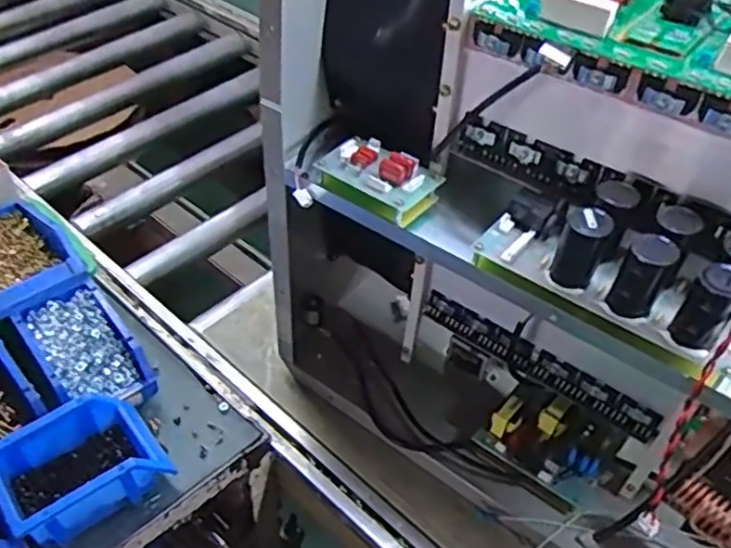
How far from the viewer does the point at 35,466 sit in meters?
0.65

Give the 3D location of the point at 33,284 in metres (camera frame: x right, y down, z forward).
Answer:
(-0.373, 0.012, 0.742)

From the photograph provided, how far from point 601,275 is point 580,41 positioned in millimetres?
160

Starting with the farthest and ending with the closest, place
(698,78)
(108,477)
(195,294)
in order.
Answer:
(195,294), (108,477), (698,78)

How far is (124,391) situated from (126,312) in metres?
0.14

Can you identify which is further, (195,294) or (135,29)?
(135,29)

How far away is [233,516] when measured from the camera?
998 millimetres

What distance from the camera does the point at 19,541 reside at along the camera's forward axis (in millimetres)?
556

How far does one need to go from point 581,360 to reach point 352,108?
0.32 metres

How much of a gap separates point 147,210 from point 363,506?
613 mm

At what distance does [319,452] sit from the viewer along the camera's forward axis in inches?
29.64

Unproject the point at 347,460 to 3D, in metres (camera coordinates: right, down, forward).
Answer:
(-0.021, 0.210, 0.753)

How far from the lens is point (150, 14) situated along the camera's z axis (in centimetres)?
148.0

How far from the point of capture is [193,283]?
4.046ft

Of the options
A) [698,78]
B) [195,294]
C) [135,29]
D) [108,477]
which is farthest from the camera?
[135,29]

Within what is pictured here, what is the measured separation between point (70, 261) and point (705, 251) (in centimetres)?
62.8

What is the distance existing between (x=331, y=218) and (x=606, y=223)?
344 millimetres

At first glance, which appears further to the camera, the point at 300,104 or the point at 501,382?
the point at 501,382

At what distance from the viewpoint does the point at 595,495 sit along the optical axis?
0.66 m

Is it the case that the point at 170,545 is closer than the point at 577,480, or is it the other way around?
the point at 577,480

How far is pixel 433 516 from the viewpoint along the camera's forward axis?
701 mm

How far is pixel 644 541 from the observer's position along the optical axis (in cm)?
64.5

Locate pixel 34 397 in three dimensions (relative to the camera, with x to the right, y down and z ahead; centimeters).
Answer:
(-33.6, 12.5, 66.1)
